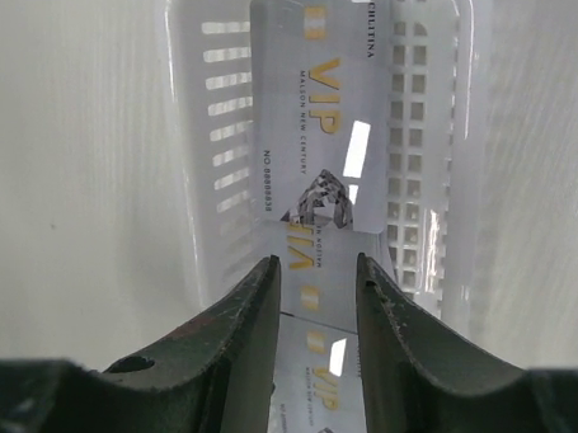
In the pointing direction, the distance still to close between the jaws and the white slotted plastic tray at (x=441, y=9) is 0.070 metres.
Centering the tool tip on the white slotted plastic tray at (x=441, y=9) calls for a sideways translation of 0.040 metres to the right.
